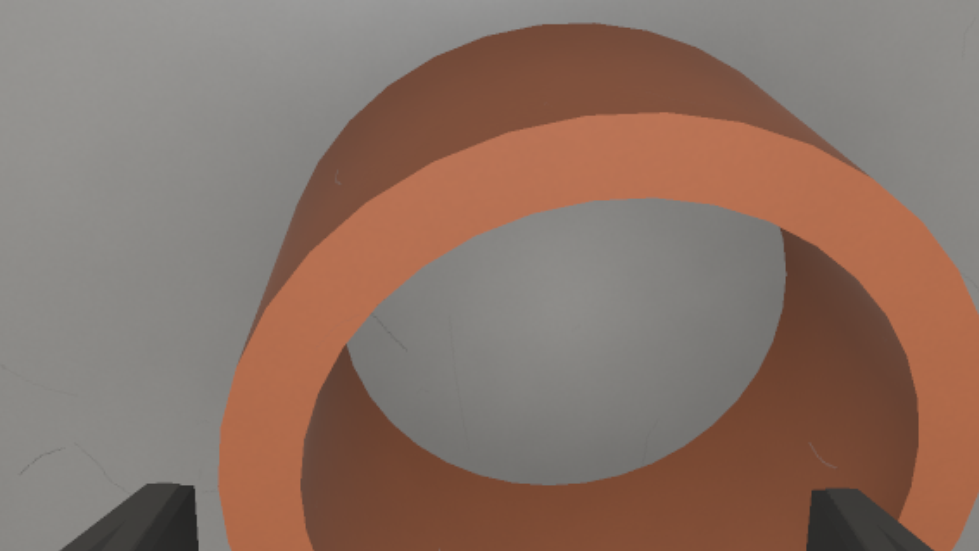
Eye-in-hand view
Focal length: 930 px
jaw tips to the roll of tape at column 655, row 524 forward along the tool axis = 3.4 cm.
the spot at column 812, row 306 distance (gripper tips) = 6.2 cm.
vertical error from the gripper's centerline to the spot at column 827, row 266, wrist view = Up by 3.1 cm.
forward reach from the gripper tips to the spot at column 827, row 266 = 1.7 cm.
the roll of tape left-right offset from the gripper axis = Right by 2.5 cm.
